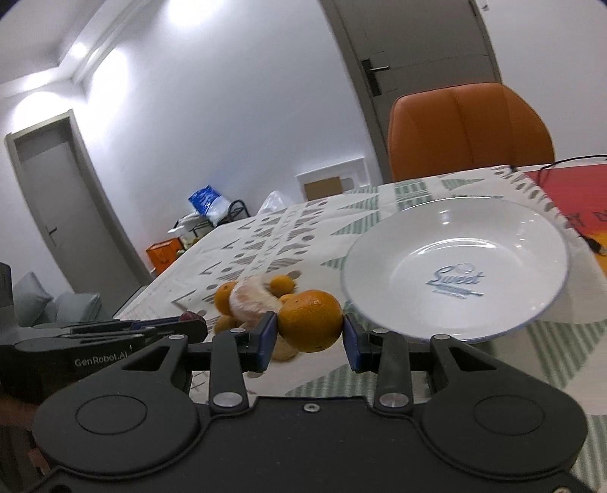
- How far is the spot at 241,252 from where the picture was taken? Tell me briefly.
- Approximately 47.6 cm.
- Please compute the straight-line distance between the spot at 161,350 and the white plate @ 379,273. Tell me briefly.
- They're about 22.2 cm apart.
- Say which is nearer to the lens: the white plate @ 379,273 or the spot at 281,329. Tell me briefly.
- Pretty sure it's the spot at 281,329.
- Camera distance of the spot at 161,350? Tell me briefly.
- About 7.8 cm.
